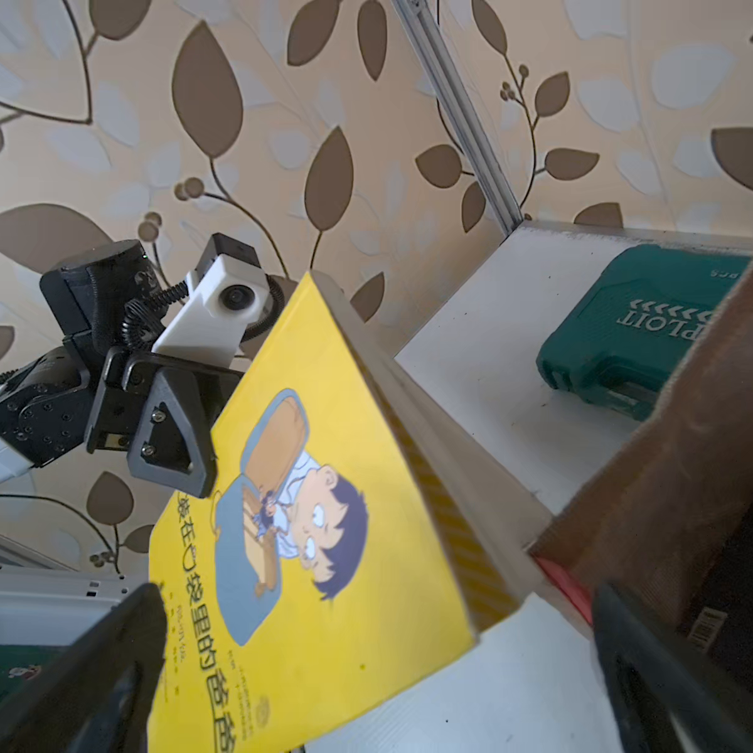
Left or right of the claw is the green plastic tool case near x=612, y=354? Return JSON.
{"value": "right"}
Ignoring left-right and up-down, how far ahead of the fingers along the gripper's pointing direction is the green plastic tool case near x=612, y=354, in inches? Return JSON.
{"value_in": 13.1}
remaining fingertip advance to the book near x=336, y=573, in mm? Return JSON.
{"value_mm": 39}
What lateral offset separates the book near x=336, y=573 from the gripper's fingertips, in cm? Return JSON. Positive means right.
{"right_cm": -1.2}
